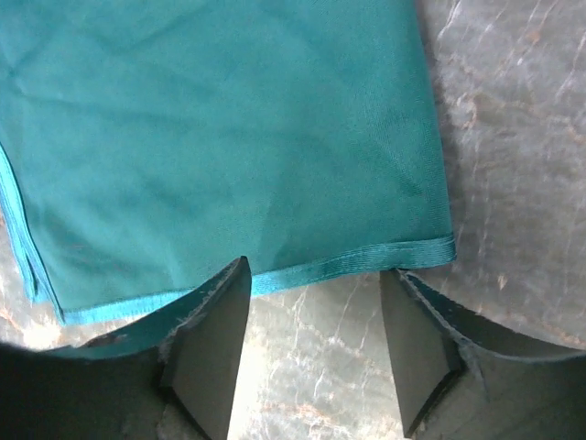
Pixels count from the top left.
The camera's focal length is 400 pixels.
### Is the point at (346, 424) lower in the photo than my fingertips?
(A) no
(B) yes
(B)

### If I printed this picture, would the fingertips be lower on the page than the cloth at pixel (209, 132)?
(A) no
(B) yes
(B)

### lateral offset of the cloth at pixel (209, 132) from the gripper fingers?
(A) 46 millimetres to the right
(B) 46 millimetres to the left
(B)

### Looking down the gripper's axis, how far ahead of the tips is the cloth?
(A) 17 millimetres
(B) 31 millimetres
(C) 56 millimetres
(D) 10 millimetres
(C)

